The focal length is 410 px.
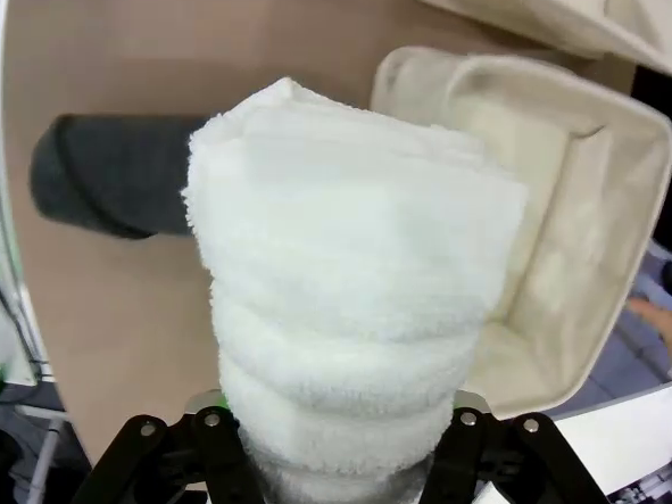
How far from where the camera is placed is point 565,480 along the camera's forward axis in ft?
0.239

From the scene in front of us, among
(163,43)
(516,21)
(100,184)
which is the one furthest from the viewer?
(516,21)

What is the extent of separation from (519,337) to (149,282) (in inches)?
14.87

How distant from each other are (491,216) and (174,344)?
0.362m

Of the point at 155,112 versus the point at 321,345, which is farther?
the point at 155,112

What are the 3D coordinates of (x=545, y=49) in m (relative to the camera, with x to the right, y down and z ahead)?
(0.188, -0.185, 0.308)

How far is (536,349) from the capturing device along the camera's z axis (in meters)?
0.391

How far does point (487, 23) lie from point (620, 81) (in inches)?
7.00

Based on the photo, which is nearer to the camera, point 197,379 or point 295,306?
point 295,306

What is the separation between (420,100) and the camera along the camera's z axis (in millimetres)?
233

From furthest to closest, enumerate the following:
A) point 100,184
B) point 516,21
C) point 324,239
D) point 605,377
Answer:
point 605,377 > point 516,21 > point 100,184 > point 324,239

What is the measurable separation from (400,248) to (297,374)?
0.033 meters

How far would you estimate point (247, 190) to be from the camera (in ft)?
0.242

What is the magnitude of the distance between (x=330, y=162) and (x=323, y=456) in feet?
0.209

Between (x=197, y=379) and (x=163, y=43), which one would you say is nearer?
(x=163, y=43)

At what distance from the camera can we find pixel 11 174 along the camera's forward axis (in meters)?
0.267

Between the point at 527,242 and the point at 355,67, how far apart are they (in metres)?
0.246

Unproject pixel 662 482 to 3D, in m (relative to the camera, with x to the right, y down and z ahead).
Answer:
(2.898, 2.025, 2.365)

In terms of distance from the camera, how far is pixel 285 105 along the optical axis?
8.3cm

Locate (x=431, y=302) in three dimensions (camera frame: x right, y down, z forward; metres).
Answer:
(0.018, 0.009, 0.076)

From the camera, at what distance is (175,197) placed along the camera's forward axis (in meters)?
0.242

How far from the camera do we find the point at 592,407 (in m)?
0.618

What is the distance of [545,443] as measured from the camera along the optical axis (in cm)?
8.6
